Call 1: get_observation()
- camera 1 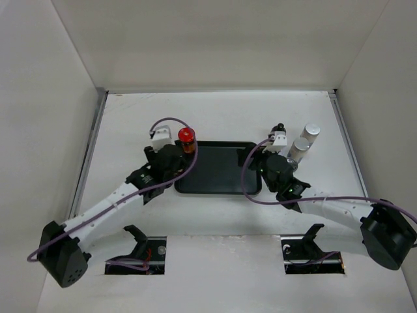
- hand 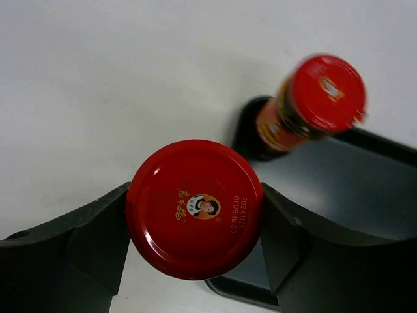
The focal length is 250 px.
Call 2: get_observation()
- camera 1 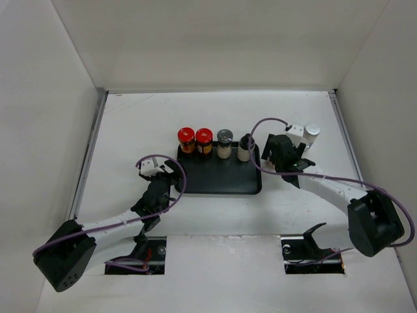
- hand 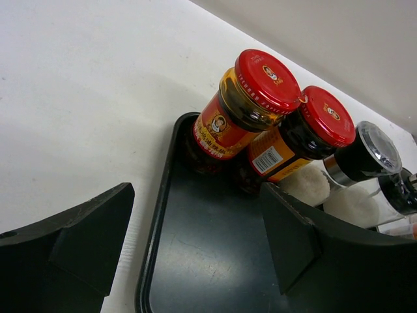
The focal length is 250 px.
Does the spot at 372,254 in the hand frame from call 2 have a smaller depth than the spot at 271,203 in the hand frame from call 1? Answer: yes
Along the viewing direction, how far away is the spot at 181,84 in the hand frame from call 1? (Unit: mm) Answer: 329
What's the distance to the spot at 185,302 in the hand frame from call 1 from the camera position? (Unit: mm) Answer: 281
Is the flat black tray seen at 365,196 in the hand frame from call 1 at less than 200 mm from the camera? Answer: no
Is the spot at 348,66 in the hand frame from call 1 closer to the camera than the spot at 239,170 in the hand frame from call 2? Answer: yes
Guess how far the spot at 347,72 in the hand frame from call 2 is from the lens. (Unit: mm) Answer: 624
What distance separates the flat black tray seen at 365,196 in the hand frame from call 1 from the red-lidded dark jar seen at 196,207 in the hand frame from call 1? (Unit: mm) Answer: 316
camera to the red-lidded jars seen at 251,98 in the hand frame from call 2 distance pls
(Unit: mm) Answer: 200
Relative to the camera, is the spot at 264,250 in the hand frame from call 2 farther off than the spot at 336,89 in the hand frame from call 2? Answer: no
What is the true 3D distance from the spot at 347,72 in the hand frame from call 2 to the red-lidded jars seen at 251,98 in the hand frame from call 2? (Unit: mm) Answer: 556
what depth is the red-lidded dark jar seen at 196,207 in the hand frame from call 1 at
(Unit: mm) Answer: 117
